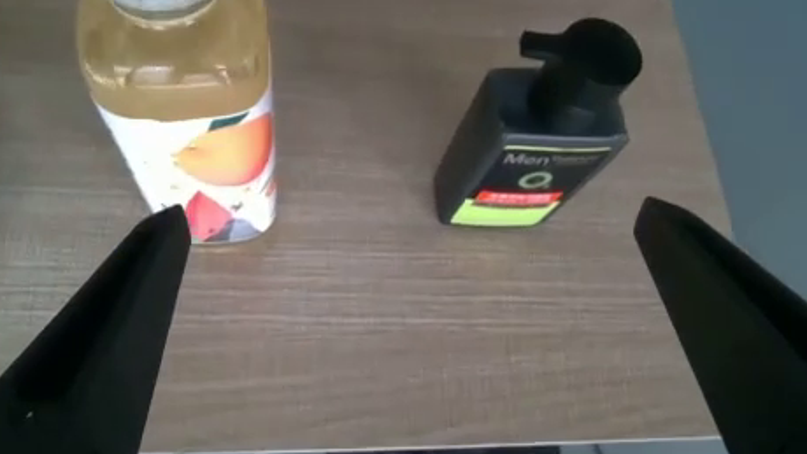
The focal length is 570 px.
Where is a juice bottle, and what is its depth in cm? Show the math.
Location: (183, 95)
Endpoints: (90, 92), (270, 86)
Apparent span = √((270 − 90)² + (92 − 86)²) = 180 px
Actual span ≈ 5.7 cm
Distance from the camera = focal length × actual span ÷ apparent span = 570 × 5.7 ÷ 180 = 18.1 cm
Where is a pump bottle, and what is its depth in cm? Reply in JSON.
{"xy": [534, 130], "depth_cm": 21.5}
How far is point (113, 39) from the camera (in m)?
0.164
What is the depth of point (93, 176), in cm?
29.8
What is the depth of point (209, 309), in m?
0.283
